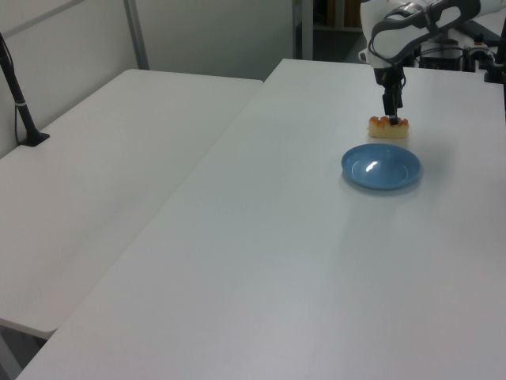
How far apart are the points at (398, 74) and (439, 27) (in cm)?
25.5
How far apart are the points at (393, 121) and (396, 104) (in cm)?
4.9
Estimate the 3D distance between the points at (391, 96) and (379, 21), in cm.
19.8
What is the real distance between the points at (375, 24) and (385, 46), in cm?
11.9
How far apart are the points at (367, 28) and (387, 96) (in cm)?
18.5
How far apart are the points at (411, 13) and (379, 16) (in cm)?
8.7
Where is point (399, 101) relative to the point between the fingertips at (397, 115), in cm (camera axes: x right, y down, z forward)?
1.2, -4.4, 1.7
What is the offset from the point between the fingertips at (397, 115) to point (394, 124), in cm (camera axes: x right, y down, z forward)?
-1.7, 3.0, -3.5
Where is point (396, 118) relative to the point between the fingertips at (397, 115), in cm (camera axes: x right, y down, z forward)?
-1.7, 1.4, -4.9
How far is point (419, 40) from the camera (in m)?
1.069
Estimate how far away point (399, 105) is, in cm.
140.9
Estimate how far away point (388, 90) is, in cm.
130.4
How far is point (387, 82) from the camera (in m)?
1.290
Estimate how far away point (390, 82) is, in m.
1.289
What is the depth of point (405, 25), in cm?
106.7
